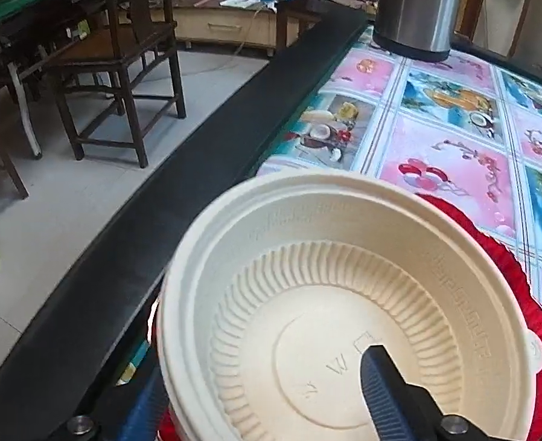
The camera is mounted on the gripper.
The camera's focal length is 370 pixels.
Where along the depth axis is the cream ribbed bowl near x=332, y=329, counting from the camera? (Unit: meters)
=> 0.154 m
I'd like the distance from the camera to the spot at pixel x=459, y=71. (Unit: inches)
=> 18.3 in
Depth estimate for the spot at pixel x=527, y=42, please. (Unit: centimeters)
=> 164.6 cm
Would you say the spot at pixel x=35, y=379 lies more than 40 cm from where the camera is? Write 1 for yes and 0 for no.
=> 0
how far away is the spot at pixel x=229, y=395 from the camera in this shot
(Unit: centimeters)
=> 12.1 cm
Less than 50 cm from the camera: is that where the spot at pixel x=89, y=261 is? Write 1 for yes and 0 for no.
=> 1
